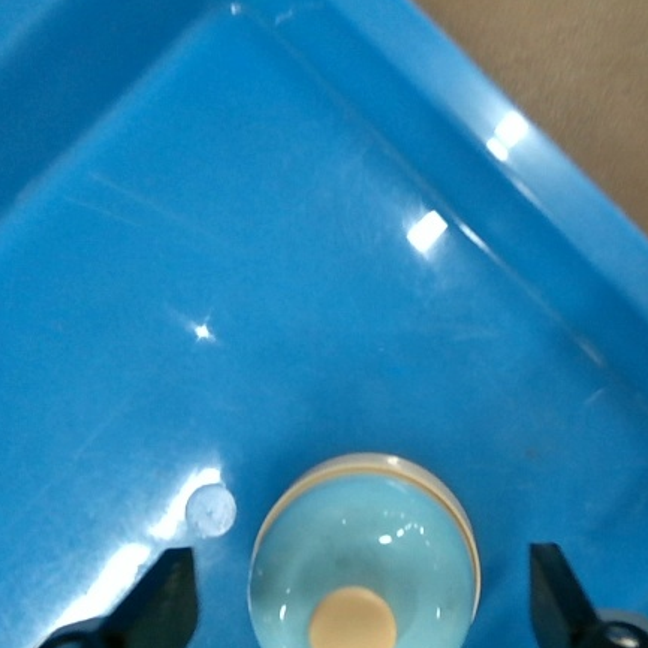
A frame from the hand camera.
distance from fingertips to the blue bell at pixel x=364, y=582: 2.8 centimeters.
